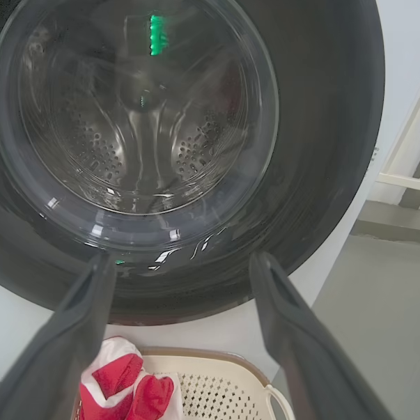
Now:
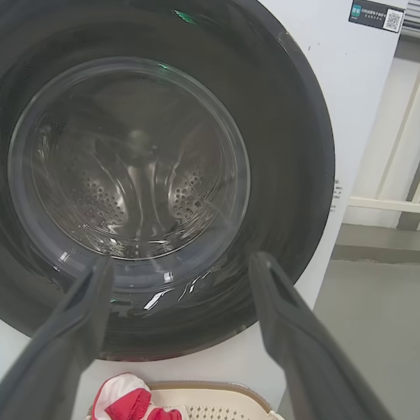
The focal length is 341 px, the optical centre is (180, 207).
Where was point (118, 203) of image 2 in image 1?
[116, 152]
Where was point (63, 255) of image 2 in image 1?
[51, 202]
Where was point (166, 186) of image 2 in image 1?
[170, 137]
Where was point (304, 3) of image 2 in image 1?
out of view
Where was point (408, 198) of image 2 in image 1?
[415, 175]
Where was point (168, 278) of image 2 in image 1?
[175, 236]
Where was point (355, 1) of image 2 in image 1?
out of view
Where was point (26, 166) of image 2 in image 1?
[11, 97]
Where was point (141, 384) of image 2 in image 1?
[132, 349]
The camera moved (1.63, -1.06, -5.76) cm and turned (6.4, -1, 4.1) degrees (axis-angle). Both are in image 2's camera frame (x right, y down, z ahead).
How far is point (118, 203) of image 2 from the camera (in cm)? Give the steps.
In image 1: (116, 152)
Lens distortion: small
Corrected for the turn = (116, 152) rotated by (-6.4, 1, -4.1) degrees = (120, 195)
Shift in y = 195 − 203 = -8 px, too small to triangulate
Depth ≈ 47.5 cm
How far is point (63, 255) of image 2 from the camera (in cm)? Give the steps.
In image 1: (51, 202)
Lens distortion: small
Corrected for the turn = (51, 202) rotated by (-6.4, 1, -4.1) degrees = (58, 249)
Shift in y = 249 − 255 = -6 px, too small to triangulate
Depth ≈ 46.9 cm
